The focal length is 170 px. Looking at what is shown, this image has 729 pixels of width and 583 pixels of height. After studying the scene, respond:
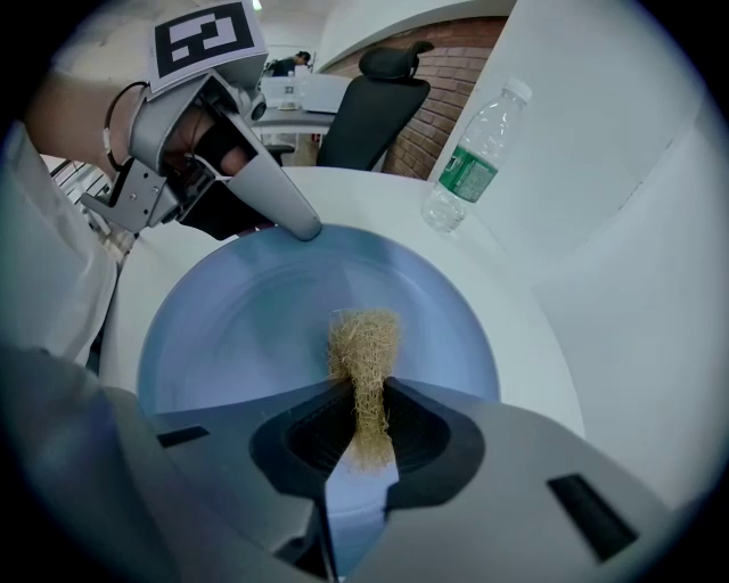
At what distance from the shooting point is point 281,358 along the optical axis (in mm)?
114

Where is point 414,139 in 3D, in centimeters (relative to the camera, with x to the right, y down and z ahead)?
(21.9, -77.8, 68.8)

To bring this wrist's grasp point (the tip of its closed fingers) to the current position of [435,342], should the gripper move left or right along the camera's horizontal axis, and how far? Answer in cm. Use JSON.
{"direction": "right", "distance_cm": 6.3}

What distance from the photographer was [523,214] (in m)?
0.244

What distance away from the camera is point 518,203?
24.6 cm

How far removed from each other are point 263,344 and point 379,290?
0.106 metres

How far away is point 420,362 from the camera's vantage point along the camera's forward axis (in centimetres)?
13.3

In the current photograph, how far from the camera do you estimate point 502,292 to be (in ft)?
0.713

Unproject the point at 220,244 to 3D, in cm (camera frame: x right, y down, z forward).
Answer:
(-16.1, -5.3, 14.7)

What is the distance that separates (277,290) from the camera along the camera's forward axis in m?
0.133

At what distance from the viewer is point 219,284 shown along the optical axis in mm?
108

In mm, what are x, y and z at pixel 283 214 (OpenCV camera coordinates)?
(-60, -54, 105)

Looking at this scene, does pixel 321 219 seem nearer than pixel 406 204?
Yes

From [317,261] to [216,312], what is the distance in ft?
0.307

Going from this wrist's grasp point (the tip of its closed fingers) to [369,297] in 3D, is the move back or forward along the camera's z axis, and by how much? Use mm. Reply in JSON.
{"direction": "forward", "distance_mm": 47}

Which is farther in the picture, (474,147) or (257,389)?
(474,147)

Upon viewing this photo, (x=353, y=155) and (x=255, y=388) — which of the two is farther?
(x=353, y=155)

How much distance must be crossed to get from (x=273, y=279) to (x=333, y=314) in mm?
59

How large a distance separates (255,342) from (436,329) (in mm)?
148

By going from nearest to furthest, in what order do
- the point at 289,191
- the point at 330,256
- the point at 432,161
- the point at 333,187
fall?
the point at 289,191 → the point at 330,256 → the point at 333,187 → the point at 432,161

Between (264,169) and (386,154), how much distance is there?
3.779ft

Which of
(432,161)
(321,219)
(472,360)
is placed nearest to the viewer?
(472,360)

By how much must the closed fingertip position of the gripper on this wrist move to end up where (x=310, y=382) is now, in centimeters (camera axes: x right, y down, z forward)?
(-3.6, 1.1, 0.6)

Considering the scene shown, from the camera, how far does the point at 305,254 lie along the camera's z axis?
143mm

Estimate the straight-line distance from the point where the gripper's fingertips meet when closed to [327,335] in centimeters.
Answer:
4.1

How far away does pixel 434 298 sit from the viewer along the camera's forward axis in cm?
14.9

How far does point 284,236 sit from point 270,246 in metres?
0.014
